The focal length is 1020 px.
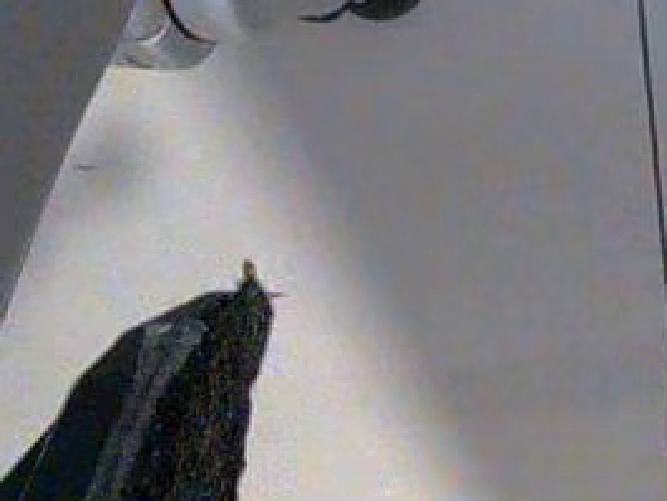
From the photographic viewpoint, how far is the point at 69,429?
8.5cm

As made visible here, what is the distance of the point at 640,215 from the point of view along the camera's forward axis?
0.655m

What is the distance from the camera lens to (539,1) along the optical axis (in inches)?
23.82

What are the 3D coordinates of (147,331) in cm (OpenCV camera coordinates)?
(-1.7, 0.7, 9.6)

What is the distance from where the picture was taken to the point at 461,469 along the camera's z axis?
0.771 meters

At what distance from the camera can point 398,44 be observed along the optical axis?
0.634 m

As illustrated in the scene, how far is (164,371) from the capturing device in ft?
0.294

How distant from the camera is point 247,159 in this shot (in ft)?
2.234

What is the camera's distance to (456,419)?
2.464ft

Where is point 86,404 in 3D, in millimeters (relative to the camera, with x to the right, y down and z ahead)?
(-20, 12, 87)

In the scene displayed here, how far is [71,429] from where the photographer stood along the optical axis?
0.085 m
